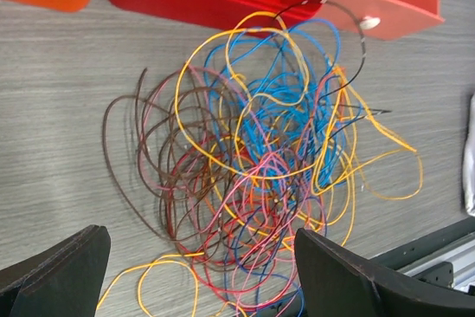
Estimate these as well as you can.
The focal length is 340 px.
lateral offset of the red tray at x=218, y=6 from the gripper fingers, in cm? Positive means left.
-1.3
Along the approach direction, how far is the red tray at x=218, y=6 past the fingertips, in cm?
20.3
